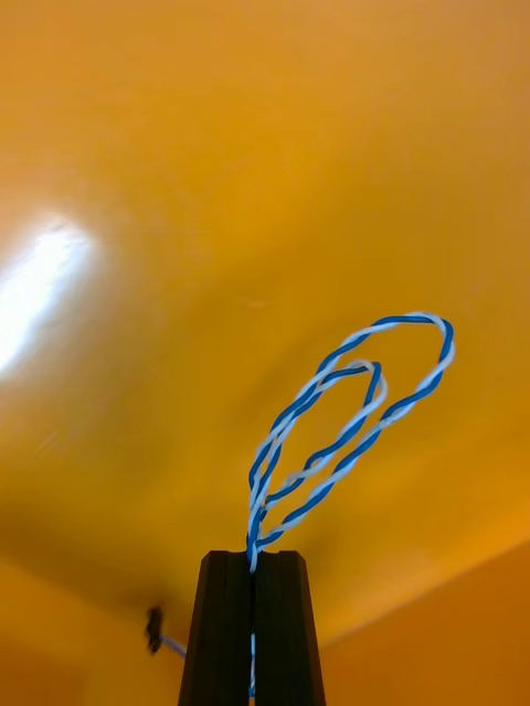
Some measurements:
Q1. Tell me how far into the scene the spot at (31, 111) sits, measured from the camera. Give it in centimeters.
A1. The depth is 8.9cm.

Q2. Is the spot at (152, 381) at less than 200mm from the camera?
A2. yes

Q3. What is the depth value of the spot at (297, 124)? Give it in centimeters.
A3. That's 9.0cm.

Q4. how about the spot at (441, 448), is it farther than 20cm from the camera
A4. no

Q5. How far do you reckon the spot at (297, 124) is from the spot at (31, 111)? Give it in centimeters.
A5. Close to 5.5cm.

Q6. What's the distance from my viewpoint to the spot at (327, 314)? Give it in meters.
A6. The spot at (327, 314) sits about 0.110m away.

